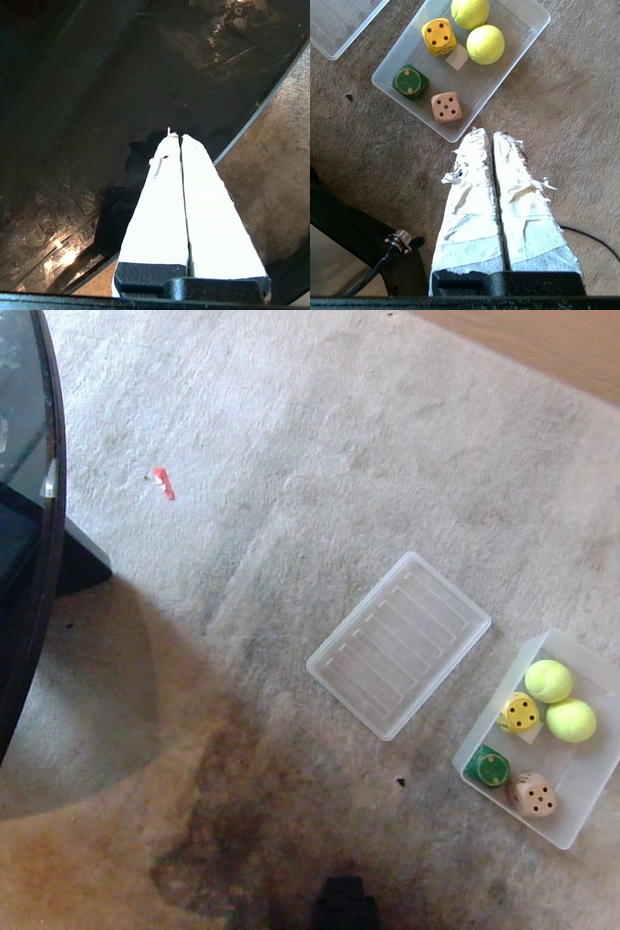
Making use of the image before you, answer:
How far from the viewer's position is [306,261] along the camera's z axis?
0.368m

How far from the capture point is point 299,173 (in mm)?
575

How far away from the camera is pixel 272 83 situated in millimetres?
138

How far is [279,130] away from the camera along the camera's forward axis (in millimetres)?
574

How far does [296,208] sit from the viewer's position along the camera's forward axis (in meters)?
0.577

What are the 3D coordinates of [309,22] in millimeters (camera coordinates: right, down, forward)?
(72, -62, 131)

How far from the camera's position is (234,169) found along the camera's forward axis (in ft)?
1.897

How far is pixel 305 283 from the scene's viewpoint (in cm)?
33.8

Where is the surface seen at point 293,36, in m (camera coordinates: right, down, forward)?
(0.066, -0.057, 0.134)

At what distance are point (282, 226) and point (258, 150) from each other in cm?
16.7

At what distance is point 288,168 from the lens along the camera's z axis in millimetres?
575

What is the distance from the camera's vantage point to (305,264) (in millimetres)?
367

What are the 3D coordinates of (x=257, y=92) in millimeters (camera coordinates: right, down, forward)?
(51, -31, 140)

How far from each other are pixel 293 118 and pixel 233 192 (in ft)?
0.637
